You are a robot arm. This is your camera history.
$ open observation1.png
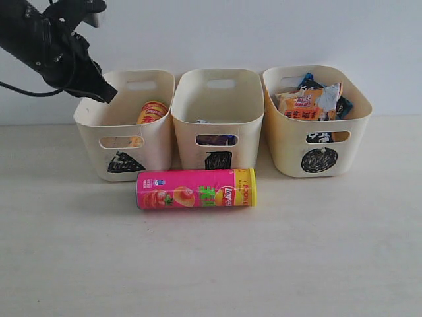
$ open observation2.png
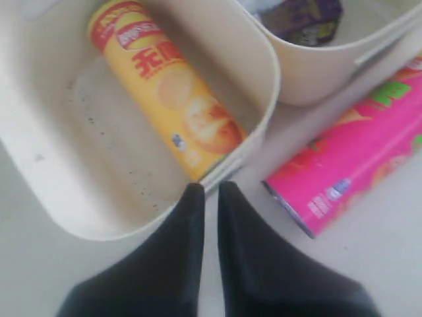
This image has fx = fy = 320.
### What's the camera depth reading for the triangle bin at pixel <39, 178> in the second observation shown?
about 0.240 m

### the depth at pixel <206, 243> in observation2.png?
about 0.343 m

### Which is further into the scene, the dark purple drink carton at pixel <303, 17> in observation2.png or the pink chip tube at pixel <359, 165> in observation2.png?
the dark purple drink carton

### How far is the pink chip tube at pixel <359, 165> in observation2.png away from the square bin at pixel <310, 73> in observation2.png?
about 0.086 m

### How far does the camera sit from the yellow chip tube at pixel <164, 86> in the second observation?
about 0.278 m

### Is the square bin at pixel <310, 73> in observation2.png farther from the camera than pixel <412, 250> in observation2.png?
nope

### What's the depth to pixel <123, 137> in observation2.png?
about 0.371 m

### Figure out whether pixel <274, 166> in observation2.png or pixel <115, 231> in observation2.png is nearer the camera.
pixel <115, 231> in observation2.png

